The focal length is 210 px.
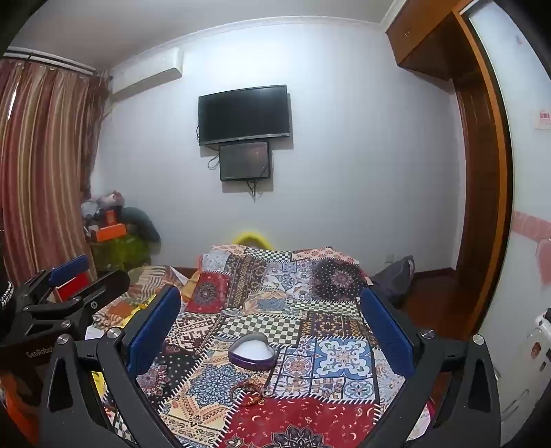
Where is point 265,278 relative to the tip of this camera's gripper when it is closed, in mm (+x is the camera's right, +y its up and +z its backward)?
(-15, -178, -752)

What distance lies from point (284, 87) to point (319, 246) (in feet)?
4.389

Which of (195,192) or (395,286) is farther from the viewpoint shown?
(195,192)

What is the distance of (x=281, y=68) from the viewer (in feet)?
4.654

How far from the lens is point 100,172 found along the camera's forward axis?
1.794m

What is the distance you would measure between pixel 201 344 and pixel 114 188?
2133mm

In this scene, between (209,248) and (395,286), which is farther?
(209,248)

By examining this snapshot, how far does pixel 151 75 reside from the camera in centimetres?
139.9

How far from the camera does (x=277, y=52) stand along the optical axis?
4.521 feet

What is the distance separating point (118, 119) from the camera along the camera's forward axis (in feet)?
5.435

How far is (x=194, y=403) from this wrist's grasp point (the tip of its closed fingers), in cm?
32.4

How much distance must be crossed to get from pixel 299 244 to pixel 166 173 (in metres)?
1.342

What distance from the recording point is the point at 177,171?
171.8 cm

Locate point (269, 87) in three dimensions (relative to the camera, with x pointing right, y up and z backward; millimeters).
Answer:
(4, 1107, -1413)

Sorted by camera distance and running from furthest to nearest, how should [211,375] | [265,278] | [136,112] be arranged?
1. [136,112]
2. [265,278]
3. [211,375]

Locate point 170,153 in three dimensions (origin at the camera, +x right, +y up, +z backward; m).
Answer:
(-0.885, 0.670, -1.687)

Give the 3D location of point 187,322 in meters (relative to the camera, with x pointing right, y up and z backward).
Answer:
(-0.232, -0.268, -0.529)

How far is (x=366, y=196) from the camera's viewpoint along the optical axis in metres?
1.599

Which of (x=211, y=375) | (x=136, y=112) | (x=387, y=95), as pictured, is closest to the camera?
(x=211, y=375)

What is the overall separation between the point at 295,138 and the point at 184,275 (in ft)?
4.214

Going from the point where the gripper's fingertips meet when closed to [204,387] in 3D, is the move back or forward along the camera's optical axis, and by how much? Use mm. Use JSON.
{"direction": "forward", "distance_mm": 176}

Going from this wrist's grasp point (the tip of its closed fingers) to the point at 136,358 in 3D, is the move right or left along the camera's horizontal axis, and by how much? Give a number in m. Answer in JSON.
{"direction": "left", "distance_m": 0.053}

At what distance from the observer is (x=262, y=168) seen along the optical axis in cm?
157.4

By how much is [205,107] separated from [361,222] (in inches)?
63.53

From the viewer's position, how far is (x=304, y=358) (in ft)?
1.345

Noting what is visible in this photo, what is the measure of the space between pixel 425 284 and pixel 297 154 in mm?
1697
